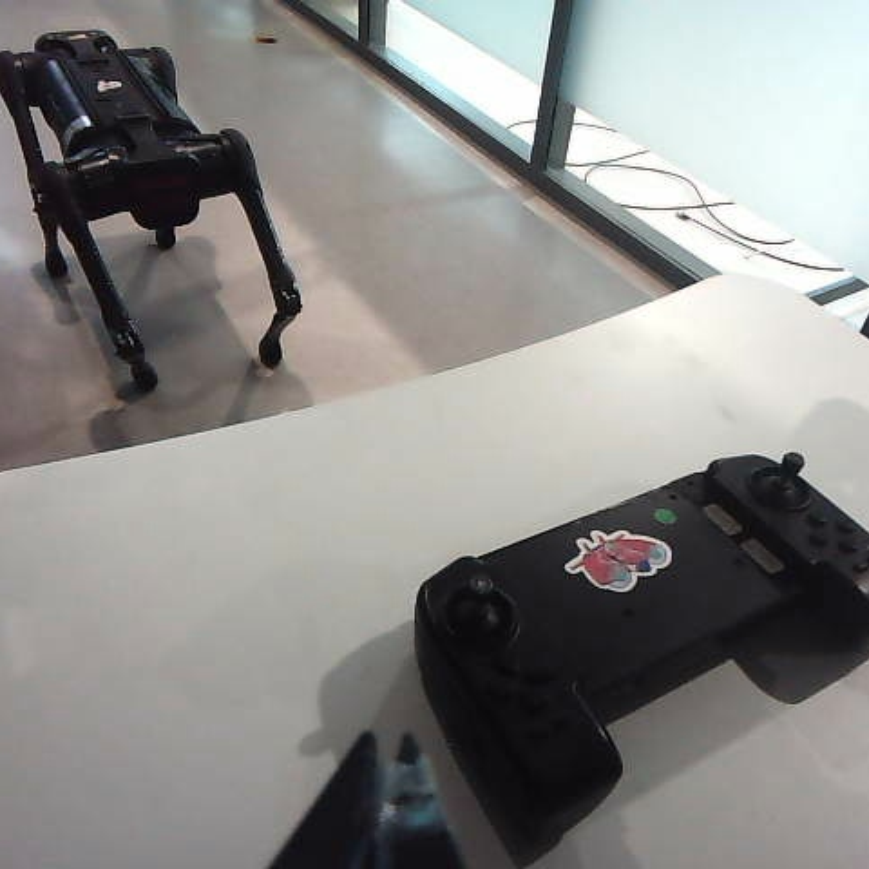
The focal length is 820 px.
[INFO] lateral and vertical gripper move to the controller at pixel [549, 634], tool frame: 4.3 centimetres right, then 15.4 centimetres down
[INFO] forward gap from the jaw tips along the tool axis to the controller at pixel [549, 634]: 19.0 centimetres
